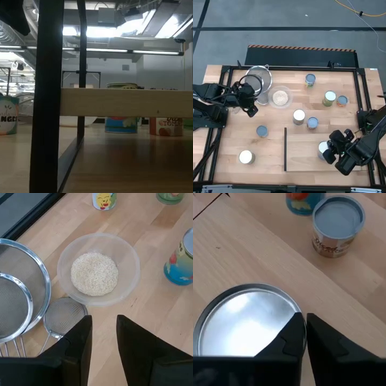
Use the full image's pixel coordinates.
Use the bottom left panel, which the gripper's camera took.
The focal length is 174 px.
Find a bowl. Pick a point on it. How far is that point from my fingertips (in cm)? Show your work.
Where the fingertips would meet: at (103, 321), depth ≈ 11.0 cm
Bowl: at (97, 269), depth ≈ 36.7 cm
Forward = object depth - fingertip depth = 36.7 - 11.0 = 25.7 cm
Right of the fingertips ≈ 1.2 cm
Down from the fingertips ≈ -6.4 cm
Straight-line distance = sqrt(forward^2 + right^2 + down^2) = sqrt(25.7^2 + 1.2^2 + (-6.4)^2) = 26.5 cm
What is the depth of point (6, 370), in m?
0.036
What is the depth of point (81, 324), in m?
0.090
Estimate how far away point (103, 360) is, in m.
0.312
